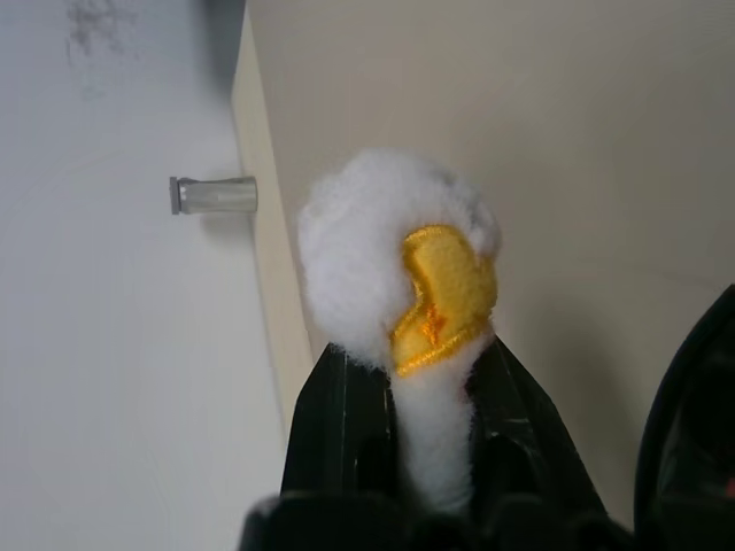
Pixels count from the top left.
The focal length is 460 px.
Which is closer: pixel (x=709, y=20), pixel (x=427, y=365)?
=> pixel (x=427, y=365)
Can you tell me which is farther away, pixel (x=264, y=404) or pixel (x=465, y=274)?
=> pixel (x=264, y=404)
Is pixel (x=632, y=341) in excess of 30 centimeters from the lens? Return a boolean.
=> False
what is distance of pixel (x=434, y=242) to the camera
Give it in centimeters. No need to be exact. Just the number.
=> 7
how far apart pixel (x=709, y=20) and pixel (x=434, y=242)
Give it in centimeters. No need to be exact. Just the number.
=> 9
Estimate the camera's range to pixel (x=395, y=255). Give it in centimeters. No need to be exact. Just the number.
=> 7
